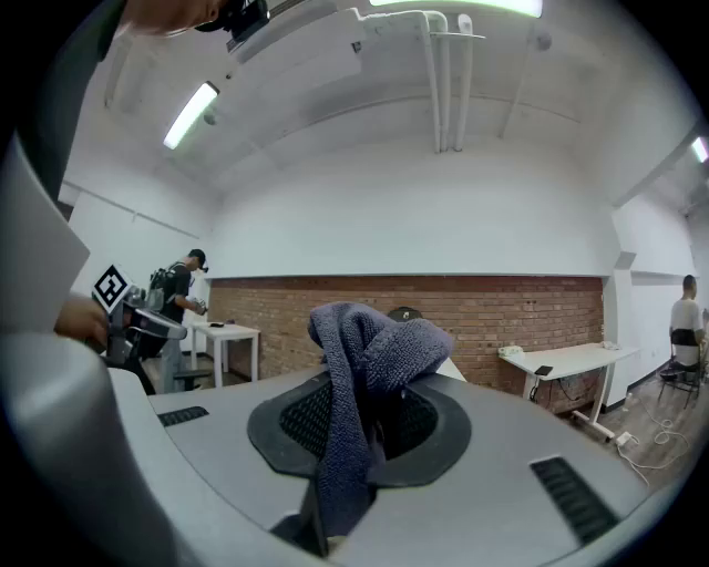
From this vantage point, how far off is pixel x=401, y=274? 132.9 centimeters.
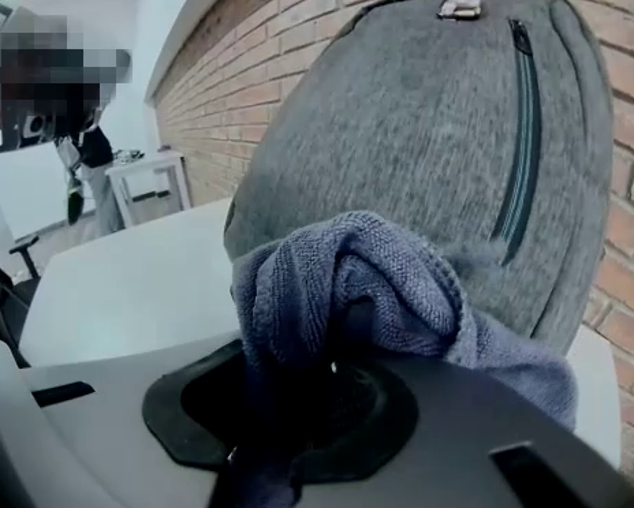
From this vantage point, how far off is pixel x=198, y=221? 36.4 centimeters.
